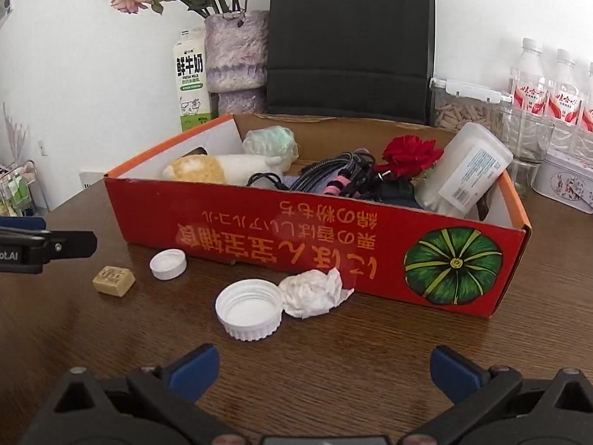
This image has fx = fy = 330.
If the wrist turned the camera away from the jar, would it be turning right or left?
left
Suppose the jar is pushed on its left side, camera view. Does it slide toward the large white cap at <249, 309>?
no
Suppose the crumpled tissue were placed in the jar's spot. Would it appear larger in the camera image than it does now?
no
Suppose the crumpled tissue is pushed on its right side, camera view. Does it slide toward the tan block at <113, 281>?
yes
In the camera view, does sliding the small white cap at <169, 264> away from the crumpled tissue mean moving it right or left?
left
